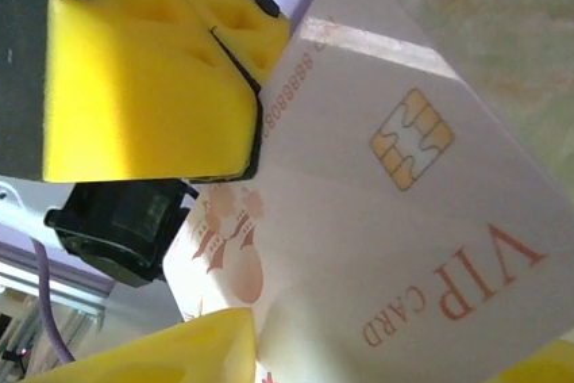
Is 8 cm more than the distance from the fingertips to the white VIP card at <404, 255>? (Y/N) Y
